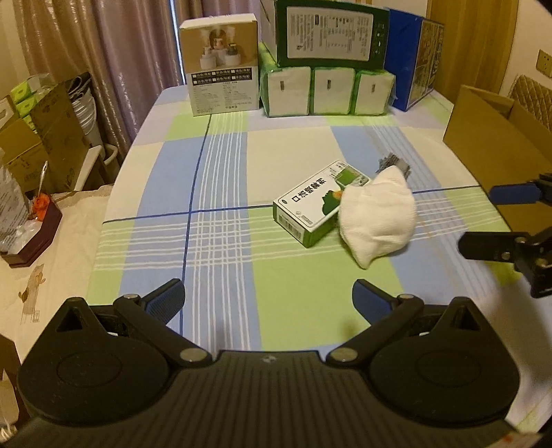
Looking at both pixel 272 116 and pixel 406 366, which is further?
pixel 272 116

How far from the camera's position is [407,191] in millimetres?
245

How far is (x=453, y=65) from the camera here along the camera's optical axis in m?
0.572

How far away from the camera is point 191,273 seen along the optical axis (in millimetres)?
253

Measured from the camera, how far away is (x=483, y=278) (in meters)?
0.226

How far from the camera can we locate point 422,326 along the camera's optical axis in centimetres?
7.8

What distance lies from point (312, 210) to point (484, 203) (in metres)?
0.302

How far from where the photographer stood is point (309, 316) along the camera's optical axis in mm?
221

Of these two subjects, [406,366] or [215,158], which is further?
[215,158]

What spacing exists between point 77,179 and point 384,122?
1152 mm

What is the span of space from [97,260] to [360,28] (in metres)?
0.523

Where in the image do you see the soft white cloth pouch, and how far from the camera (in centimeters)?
(376,220), 24.0 centimeters

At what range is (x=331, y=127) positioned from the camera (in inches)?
16.75

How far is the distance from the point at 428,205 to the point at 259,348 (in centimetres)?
28.3

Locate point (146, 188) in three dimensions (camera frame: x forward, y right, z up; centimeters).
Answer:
(33.7, -17.6, 4.3)

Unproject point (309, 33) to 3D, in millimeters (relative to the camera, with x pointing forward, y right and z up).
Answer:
(335, 65, 300)

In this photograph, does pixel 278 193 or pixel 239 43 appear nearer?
pixel 278 193

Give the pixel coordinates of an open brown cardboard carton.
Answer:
(493, 138)

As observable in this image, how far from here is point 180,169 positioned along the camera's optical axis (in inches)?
14.22
